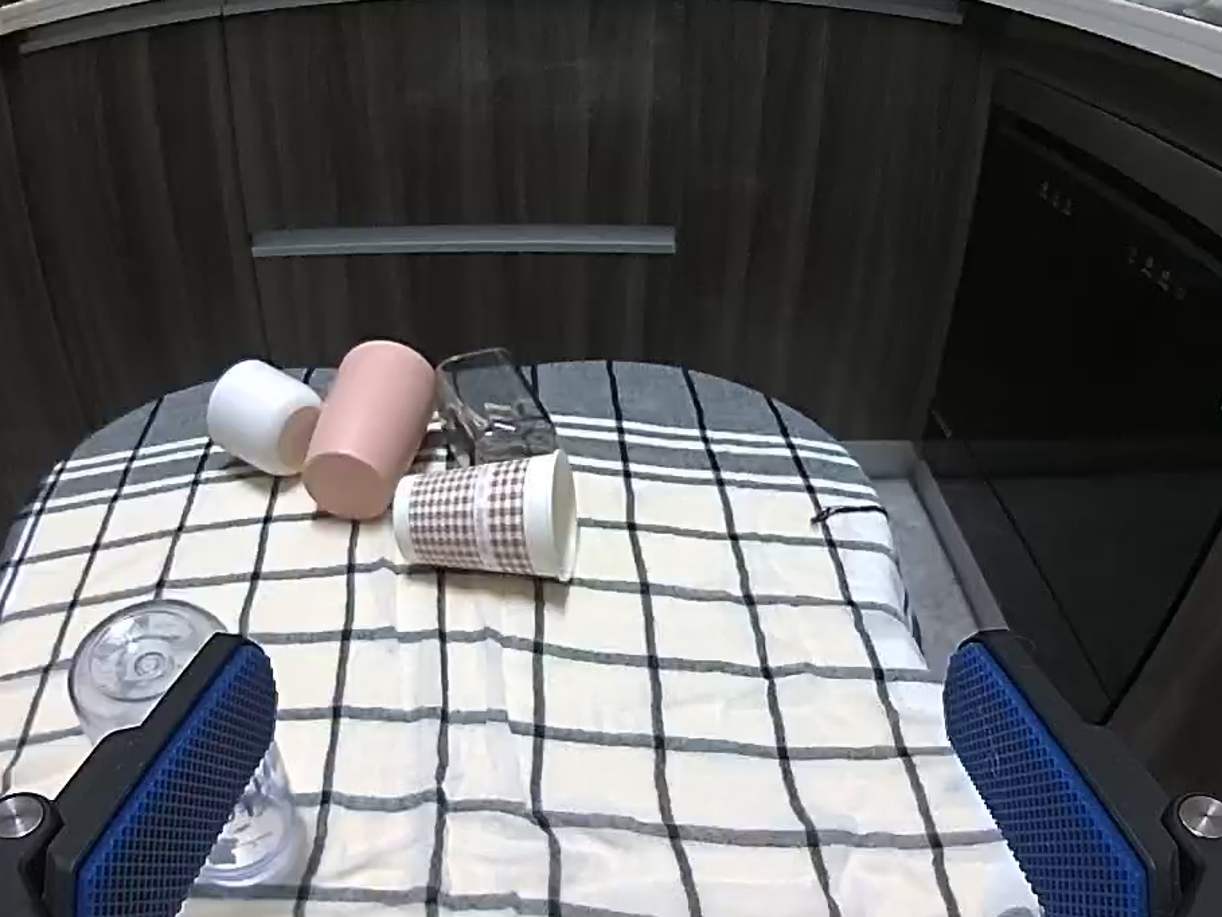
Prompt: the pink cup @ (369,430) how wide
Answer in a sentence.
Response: The span of the pink cup @ (369,430) from edge to edge is 6.6 cm.

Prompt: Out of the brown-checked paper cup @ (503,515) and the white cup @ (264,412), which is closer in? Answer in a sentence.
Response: Looking at the brown-checked paper cup @ (503,515) and the white cup @ (264,412), the camera sits closer to the brown-checked paper cup.

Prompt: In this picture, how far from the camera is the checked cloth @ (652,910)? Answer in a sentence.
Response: In camera coordinates, the checked cloth @ (652,910) has a depth of 29.6 cm.

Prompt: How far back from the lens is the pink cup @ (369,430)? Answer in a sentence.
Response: Measured from the camera, the pink cup @ (369,430) is 49.1 cm away.

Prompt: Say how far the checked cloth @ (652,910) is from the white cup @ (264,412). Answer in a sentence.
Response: The segment joining the checked cloth @ (652,910) and the white cup @ (264,412) has a length of 38.2 cm.

